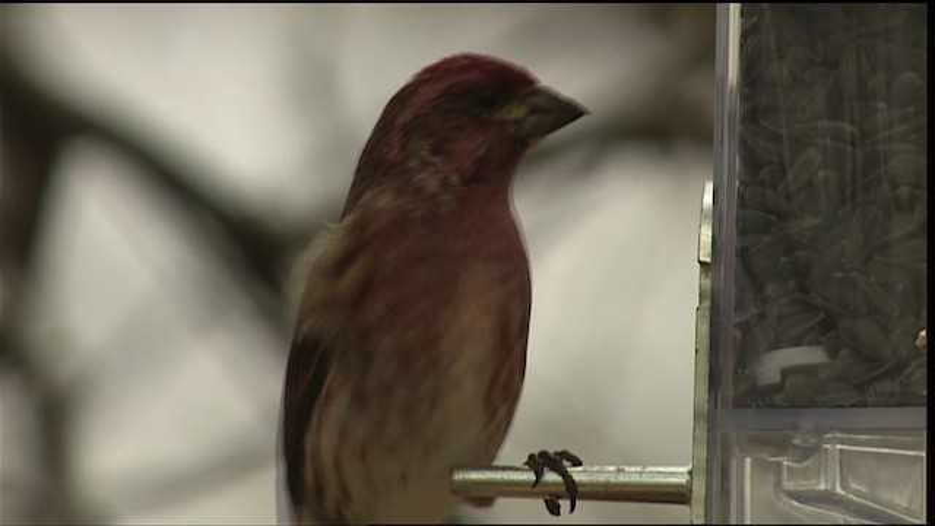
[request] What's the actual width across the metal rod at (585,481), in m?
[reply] 0.005 m
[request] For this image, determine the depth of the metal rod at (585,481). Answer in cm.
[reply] I'd say 40.0 cm.
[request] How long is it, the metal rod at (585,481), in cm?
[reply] I make the metal rod at (585,481) about 4.3 cm.
